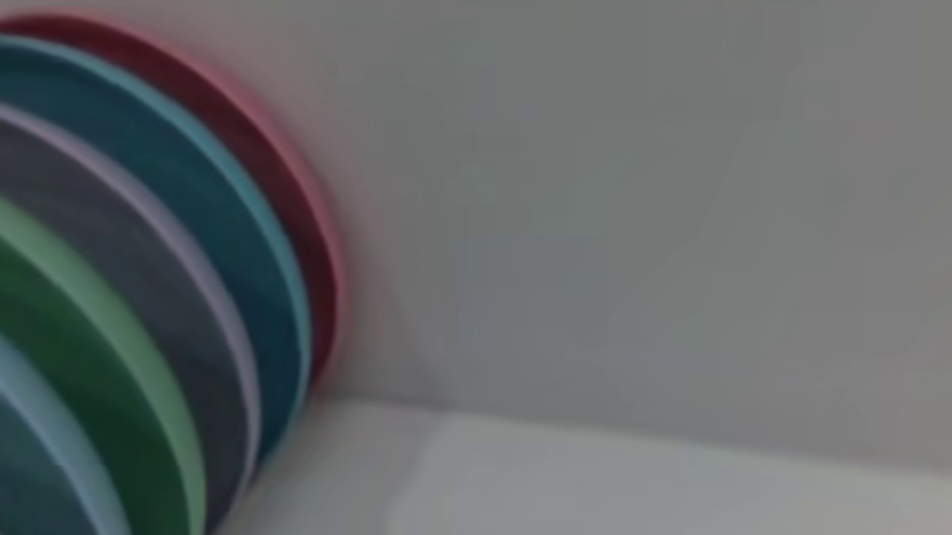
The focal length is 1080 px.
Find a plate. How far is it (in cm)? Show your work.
Position in the image: (65, 184)
Edges: (39, 119), (252, 471)
Span in pixels = √((252 - 39)² + (471 - 119)²) = 411 px
Actual span ≈ 13.4 cm
Depth = focal length × actual span / span in pixels = 1080 × 13.4 / 411 = 35.2 cm
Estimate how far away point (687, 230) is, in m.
0.378
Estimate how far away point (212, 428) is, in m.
0.360
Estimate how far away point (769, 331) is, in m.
0.389
